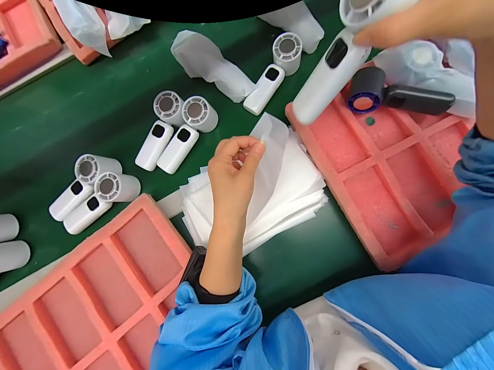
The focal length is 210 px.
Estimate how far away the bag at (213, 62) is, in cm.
42.0
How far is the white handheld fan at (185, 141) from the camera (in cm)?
40.9
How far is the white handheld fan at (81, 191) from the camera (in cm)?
41.3
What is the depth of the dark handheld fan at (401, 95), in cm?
36.3
